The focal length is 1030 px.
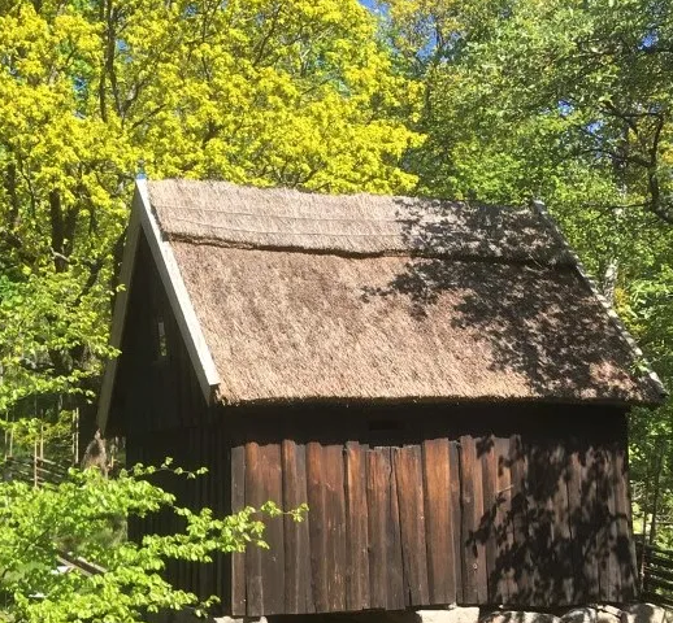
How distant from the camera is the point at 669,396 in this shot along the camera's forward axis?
14432 millimetres

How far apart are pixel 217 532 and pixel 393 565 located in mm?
2190

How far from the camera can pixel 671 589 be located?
50.7 ft

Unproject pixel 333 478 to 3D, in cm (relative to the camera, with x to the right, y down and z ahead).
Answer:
(-4, 202, 1247)

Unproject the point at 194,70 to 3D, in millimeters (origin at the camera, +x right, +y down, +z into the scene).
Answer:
(-2571, -4351, 18583)

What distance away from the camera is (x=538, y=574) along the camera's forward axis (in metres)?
13.3

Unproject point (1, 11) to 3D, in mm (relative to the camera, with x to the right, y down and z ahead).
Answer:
(-5859, -5267, 17944)

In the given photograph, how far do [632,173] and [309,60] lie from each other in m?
7.45

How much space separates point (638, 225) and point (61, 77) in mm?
10408

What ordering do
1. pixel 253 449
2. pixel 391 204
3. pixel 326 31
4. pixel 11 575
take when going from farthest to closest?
pixel 326 31, pixel 391 204, pixel 253 449, pixel 11 575

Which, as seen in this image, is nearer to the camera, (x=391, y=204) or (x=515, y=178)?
(x=391, y=204)

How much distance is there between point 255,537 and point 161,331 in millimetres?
3639

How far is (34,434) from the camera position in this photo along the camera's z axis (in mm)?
13543

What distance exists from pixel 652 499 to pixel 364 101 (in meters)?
8.70

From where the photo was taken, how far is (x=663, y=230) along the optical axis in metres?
17.3

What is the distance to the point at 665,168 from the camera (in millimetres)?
18640

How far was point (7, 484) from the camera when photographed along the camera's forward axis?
8.50 m

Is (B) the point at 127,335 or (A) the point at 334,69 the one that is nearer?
(B) the point at 127,335

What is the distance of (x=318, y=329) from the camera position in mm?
12709

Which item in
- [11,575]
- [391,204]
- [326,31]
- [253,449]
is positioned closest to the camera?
[11,575]

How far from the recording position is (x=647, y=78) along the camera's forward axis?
530 inches

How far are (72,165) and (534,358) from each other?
868cm

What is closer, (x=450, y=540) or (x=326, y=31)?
(x=450, y=540)
